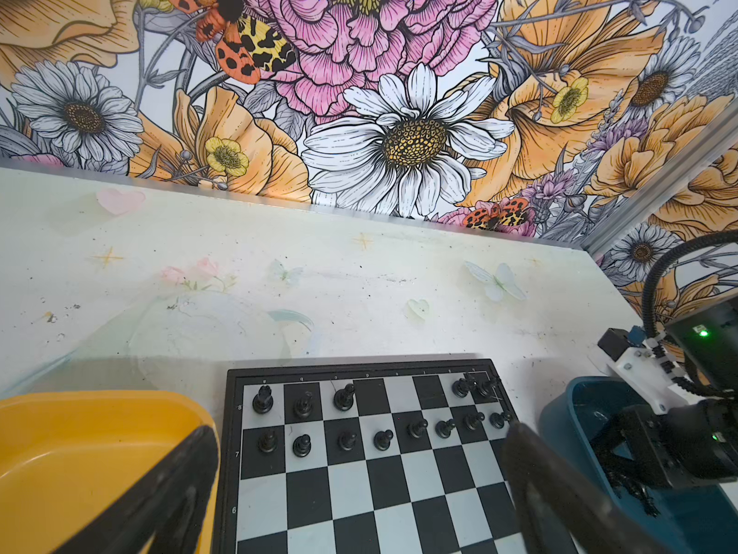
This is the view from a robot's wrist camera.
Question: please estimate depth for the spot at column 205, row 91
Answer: about 15.3 in

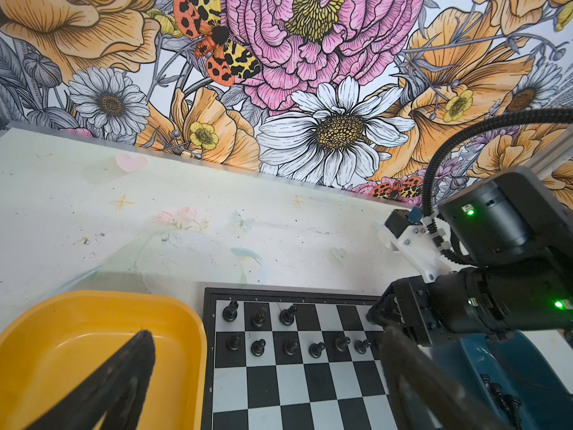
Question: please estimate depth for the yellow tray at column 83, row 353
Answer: about 9.2 in

